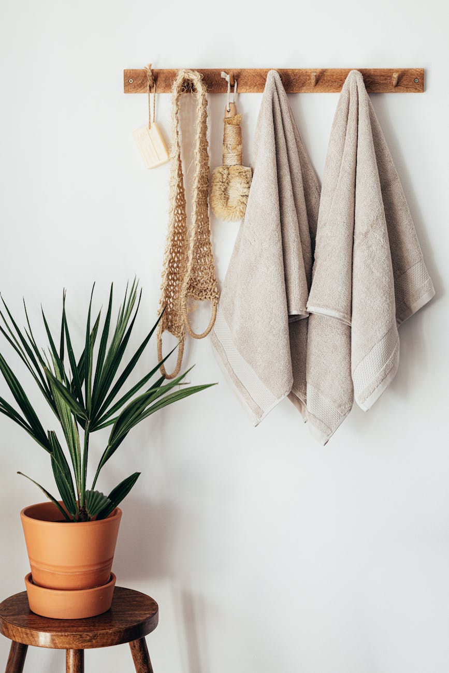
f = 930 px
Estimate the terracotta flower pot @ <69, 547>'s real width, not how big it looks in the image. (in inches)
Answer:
6.1 inches
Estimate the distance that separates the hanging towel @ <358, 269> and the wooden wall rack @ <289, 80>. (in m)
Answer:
0.397 metres
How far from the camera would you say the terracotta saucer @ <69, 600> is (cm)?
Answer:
153.2 centimetres
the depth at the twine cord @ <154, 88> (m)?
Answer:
1.748 metres
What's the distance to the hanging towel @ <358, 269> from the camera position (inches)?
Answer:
64.4 inches
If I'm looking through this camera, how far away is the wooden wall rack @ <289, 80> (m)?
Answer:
1.744 metres
